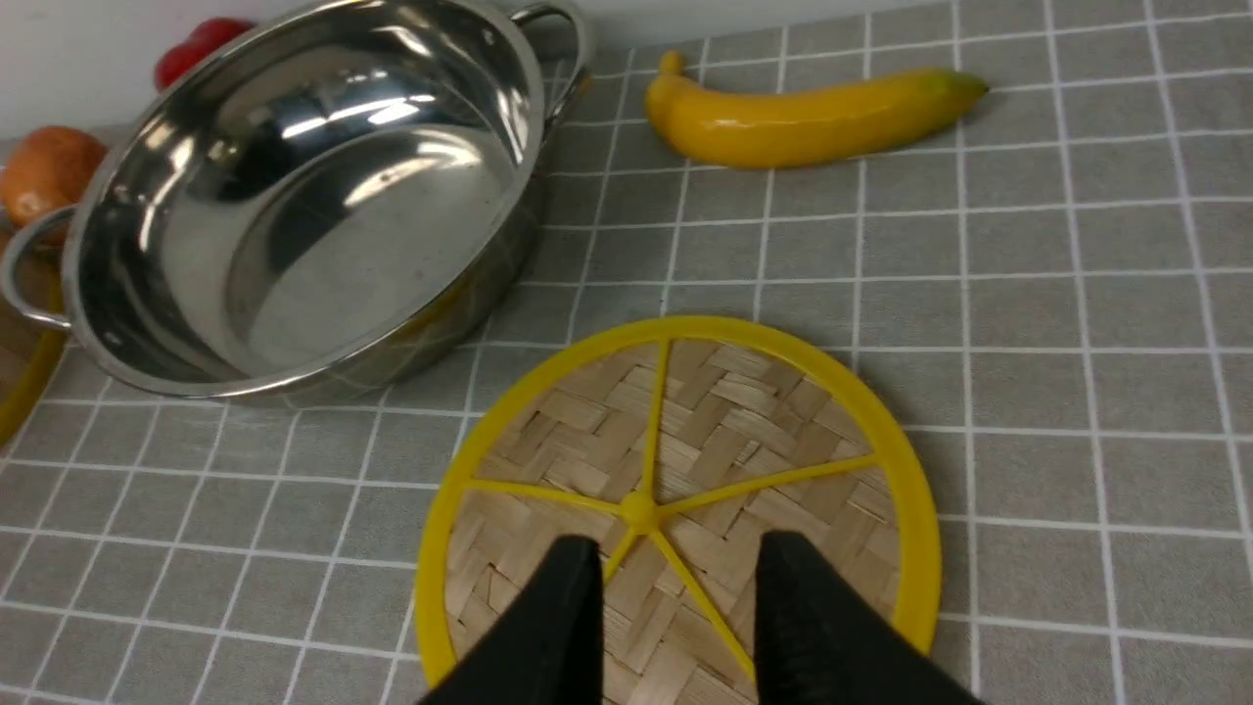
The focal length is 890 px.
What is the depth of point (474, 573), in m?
0.39
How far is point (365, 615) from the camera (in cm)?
41.3
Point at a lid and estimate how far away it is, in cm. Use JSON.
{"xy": [743, 430], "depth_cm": 38.1}
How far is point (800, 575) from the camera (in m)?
0.10
